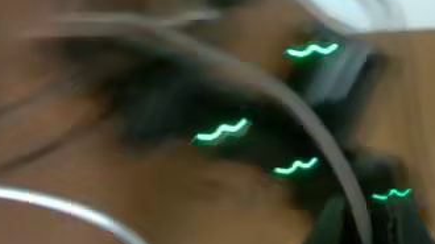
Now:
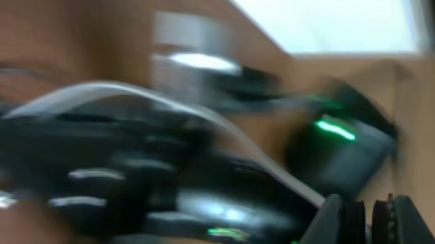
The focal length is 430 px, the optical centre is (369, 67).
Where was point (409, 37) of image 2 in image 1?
out of view
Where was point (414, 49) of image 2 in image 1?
out of view
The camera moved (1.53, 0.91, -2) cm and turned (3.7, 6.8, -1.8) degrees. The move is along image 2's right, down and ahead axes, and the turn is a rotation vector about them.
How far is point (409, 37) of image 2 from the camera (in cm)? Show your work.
Same point in image 1: out of view, so can't triangulate
Depth ≈ 99.2 cm
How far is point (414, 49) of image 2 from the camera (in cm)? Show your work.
Same point in image 1: out of view, so can't triangulate
Depth ≈ 104.8 cm
